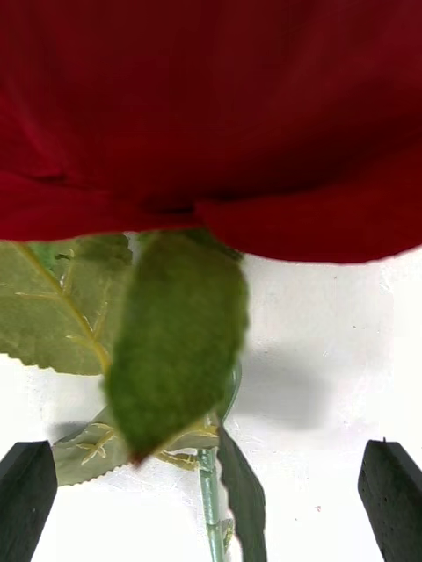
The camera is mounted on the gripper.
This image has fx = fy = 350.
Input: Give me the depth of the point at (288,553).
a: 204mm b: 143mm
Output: b
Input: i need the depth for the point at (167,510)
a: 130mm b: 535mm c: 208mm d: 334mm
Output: a
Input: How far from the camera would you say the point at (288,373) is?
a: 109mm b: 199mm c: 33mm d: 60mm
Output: a
